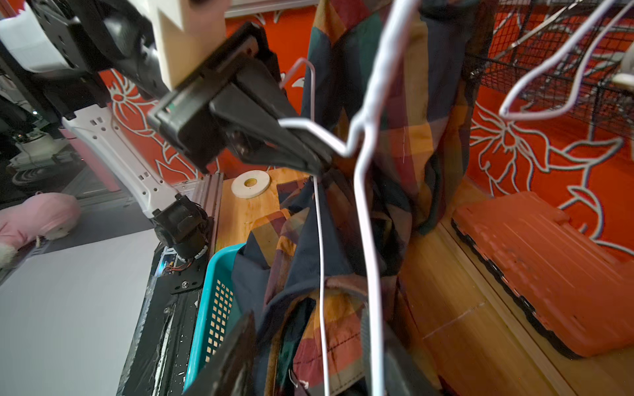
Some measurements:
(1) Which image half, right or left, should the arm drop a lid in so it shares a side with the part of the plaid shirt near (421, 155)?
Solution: right
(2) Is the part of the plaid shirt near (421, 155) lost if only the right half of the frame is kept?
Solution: no
